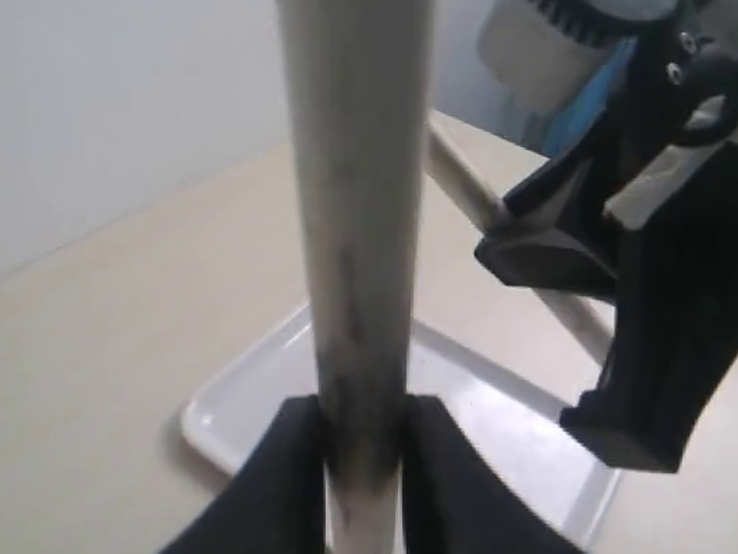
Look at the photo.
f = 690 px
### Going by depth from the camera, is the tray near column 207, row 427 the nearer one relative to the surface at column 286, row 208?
Yes

